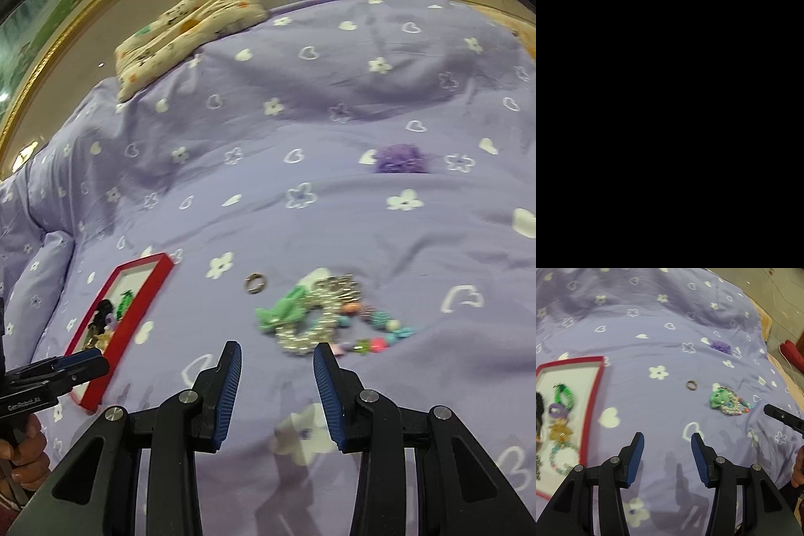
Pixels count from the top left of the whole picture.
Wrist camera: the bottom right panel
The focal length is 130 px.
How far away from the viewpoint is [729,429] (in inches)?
8.89

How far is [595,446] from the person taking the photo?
15.8 cm

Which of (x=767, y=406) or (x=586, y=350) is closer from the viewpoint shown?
(x=767, y=406)

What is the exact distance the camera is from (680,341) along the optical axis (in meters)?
0.357

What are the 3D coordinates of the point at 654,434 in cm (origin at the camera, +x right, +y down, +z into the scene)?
(-2.4, 5.0, 19.2)

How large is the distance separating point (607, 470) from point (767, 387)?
1.677 feet

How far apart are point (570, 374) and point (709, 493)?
14.16 inches

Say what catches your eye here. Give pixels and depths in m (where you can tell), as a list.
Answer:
- bead bracelet [563, 459]
- green band [564, 393]
- purple band [557, 410]
- small metal ring [692, 385]
- bed [652, 330]: 0.369 m

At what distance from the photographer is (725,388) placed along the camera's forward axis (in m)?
0.301

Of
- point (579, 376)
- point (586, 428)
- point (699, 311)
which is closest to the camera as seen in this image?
point (586, 428)

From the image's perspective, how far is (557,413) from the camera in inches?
6.22

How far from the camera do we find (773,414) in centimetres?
15.7

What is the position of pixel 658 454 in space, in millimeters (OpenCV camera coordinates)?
(-17, 76, 173)

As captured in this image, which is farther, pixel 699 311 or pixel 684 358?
pixel 699 311

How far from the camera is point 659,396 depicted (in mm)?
240

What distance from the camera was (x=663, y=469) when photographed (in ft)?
0.521

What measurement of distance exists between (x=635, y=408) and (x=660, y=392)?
59 millimetres

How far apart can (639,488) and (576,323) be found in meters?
0.498
